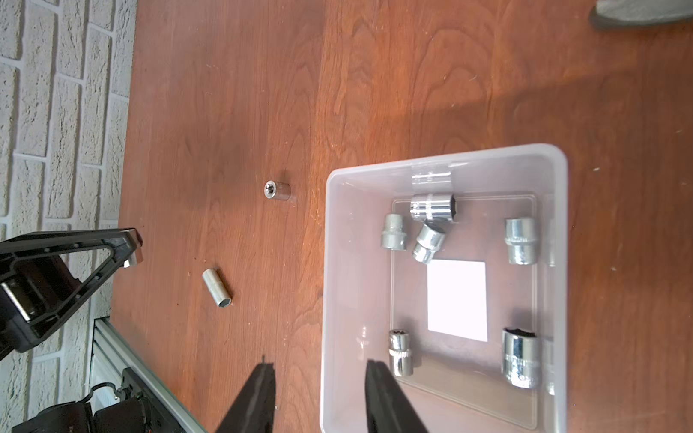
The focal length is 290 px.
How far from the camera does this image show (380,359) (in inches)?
8.27

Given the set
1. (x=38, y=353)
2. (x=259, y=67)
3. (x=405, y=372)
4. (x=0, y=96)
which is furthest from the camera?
(x=38, y=353)

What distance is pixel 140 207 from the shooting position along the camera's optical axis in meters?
0.497

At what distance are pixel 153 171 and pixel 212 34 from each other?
0.792 feet

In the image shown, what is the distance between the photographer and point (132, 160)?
525 millimetres

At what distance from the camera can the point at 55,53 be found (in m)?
0.528

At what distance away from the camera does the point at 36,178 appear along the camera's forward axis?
0.519 m

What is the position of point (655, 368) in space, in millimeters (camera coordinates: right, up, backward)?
(144, -66, -149)

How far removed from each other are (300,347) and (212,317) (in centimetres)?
15.0

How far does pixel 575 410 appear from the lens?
16.3cm

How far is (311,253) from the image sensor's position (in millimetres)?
265

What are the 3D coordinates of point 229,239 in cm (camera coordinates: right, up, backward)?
(-14.1, -2.6, -33.4)

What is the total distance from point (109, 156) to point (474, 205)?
754 mm

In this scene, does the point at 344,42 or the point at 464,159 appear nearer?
the point at 464,159

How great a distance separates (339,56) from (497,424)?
0.276 m

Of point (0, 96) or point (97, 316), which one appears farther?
point (97, 316)

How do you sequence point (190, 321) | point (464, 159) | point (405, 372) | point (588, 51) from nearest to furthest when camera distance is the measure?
point (464, 159) → point (588, 51) → point (405, 372) → point (190, 321)

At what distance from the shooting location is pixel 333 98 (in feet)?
0.847

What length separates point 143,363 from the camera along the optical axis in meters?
0.469

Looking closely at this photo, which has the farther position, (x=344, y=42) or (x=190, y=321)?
(x=190, y=321)

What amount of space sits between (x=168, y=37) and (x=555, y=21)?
54.2 cm

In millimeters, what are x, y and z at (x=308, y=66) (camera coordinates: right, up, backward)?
(-38, 135, -276)

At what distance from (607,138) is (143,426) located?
0.595 meters
